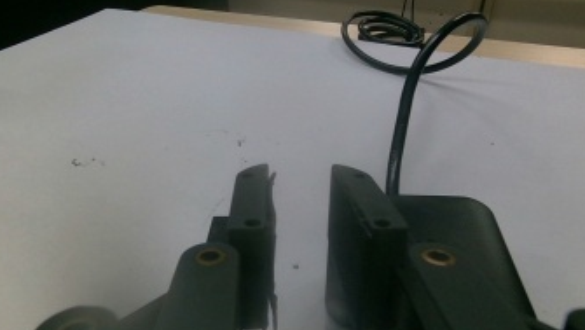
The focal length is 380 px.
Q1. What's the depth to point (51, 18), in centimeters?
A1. approx. 81.8 centimeters

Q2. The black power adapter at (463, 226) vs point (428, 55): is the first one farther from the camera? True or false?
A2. false

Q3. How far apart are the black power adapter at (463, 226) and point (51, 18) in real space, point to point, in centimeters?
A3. approx. 97.3 centimeters

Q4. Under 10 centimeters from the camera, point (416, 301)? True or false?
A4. true

